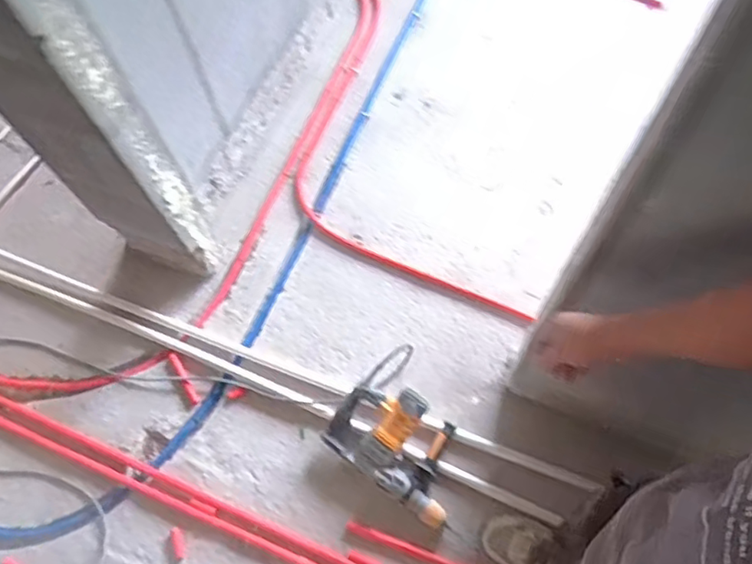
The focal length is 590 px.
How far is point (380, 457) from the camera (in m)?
1.378
